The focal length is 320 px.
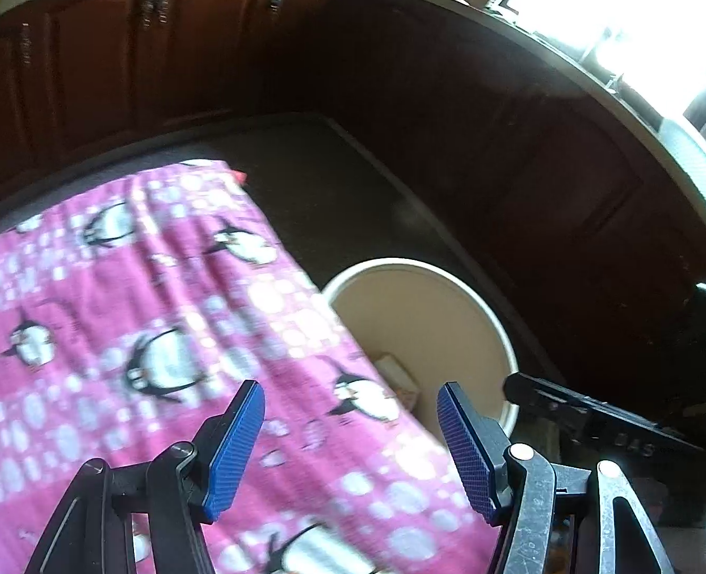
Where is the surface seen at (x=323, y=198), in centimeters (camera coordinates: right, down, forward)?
(-10.5, -31.5, 111.9)

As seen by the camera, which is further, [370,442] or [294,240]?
[294,240]

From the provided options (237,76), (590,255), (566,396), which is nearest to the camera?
(566,396)

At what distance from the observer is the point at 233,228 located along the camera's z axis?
24.1 centimetres

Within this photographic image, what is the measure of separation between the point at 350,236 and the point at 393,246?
15.0cm

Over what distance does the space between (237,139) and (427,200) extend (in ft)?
2.609

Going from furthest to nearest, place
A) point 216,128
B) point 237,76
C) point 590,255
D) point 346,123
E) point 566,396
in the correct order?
point 346,123 > point 216,128 > point 237,76 > point 590,255 > point 566,396

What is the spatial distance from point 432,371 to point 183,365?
416 mm

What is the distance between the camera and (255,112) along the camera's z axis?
117.6 cm

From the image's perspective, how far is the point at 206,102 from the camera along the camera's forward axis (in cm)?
99.3

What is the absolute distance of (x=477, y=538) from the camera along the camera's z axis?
0.424 feet

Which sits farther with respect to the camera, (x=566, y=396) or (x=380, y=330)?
(x=380, y=330)

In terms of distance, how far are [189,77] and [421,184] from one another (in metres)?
0.944

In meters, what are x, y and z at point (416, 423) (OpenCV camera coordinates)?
(0.043, 0.091, 0.201)

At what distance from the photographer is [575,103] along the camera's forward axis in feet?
1.978

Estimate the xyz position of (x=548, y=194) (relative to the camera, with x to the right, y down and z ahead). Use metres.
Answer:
(0.559, -0.276, 0.788)

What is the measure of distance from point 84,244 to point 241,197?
14.5cm

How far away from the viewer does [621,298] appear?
0.691 meters

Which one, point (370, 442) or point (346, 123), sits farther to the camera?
point (346, 123)

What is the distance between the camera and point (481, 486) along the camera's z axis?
0.067m

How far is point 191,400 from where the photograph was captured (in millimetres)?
163

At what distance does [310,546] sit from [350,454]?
5.8 centimetres

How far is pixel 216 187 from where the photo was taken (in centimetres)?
26.5
